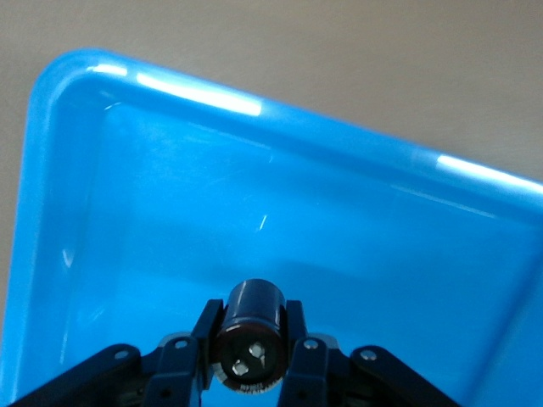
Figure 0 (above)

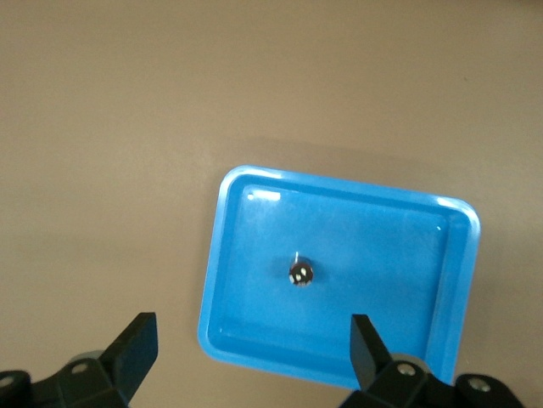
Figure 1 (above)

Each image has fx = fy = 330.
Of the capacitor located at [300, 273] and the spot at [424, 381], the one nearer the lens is the spot at [424, 381].
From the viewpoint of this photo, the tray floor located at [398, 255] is 0.44 meters away.
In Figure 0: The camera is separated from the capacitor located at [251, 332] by 0.13 meters.
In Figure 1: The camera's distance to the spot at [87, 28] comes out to 0.47 meters.
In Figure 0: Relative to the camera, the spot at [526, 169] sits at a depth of 0.19 meters.
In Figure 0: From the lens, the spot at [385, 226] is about 0.20 meters away.
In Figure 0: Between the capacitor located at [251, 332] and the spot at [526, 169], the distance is 0.18 meters.
